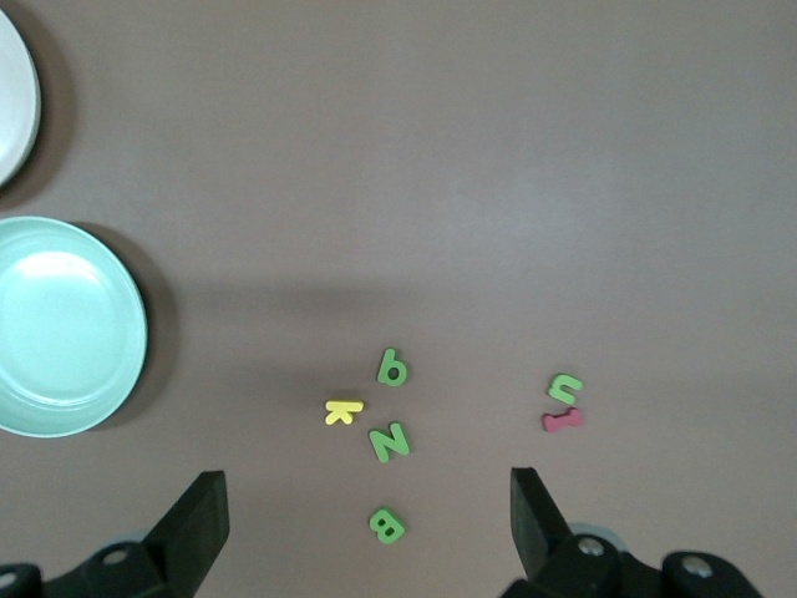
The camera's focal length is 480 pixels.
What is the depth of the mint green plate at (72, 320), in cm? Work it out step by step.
Actual size ≈ 18.7 cm
Edges: (73, 226), (73, 434)
Size in the image = 434 - 226 = 208 px
Depth = focal length × actual size / size in the image = 480 × 18.7 / 208 = 43.2 cm
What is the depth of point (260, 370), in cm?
44.6
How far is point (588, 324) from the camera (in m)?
0.427
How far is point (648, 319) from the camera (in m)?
0.424
